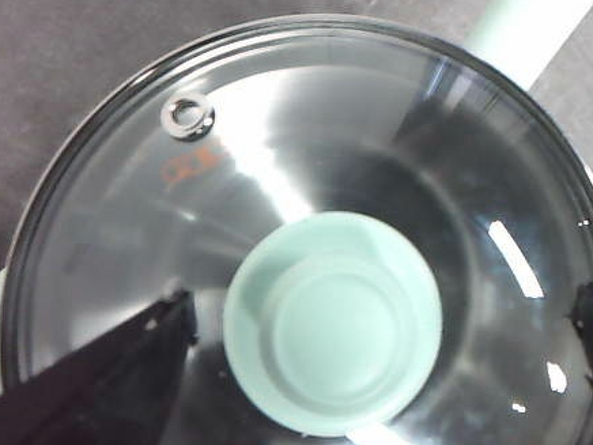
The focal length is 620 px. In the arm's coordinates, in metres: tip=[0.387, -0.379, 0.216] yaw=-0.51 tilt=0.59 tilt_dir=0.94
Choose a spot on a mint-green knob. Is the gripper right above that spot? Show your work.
Mint-green knob: pixel (333, 324)
Going straight down, the gripper lands at: (391, 305)
Offset right in the image ~ -0.012 m
Offset up in the image ~ -0.003 m
Image right, in the arm's axes = (cos(yaw), sin(yaw)) = (cos(-0.51), sin(-0.51)) = (0.873, -0.488)
Image up, in the arm's axes = (-sin(yaw), cos(yaw)) = (0.488, 0.873)
Move = offset right * image right + offset up * image up = -0.012 * (0.873, -0.488) + (-0.003) * (0.488, 0.873) = (-0.012, 0.003) m
New position = tip + move = (0.387, -0.379) + (-0.012, 0.003) = (0.375, -0.376) m
Distance to move = sqrt((-0.012)**2 + 0.003**2) = 0.012 m
Lined up (within 0.02 m)? 0.012 < 0.02, so yes
